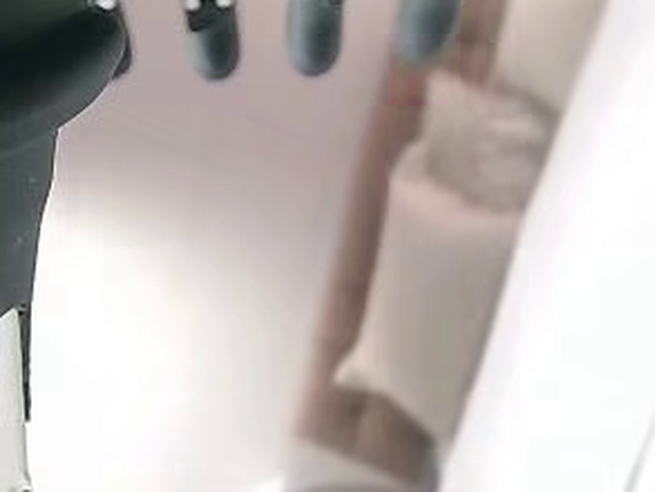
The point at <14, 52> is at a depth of 5.7 cm.
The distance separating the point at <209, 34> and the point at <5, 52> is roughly 11.3 cm.
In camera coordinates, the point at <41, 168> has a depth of 6.8 cm.
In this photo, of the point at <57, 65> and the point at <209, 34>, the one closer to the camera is the point at <57, 65>.
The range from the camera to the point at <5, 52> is 5.6 cm.
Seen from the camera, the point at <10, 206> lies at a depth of 6.5 cm.
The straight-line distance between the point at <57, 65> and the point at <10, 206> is 1.5 cm.
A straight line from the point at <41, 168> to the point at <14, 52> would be 1.5 cm long.
